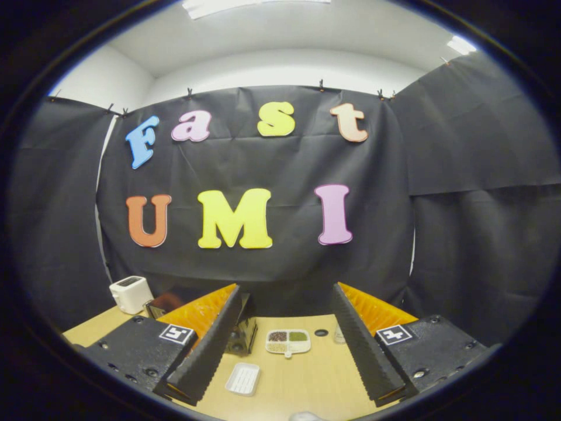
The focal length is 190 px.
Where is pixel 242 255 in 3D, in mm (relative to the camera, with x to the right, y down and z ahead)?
(-176, 236, 836)

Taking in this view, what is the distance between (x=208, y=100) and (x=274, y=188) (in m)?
0.746

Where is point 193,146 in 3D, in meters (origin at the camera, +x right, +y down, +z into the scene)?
(-0.463, -0.387, 0.866)

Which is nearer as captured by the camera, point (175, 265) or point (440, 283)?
point (440, 283)

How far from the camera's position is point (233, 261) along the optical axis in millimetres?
832

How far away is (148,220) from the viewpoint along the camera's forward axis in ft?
2.734

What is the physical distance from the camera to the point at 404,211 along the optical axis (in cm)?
80.5

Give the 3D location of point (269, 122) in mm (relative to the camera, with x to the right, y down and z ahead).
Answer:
(-64, -520, 872)

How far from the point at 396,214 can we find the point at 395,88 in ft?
3.320

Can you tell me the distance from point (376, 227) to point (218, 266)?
78.7 centimetres

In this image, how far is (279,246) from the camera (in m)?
0.836

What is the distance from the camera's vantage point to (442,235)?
0.591m

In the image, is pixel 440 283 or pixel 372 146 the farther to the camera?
pixel 372 146

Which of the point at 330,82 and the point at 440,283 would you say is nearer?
the point at 440,283

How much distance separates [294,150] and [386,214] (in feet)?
1.888

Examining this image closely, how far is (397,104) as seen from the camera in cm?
77.5

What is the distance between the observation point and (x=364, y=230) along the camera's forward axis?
0.820m

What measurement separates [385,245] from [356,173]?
432 mm

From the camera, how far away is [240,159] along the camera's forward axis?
871mm

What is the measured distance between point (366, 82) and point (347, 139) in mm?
632

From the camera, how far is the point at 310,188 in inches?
33.61
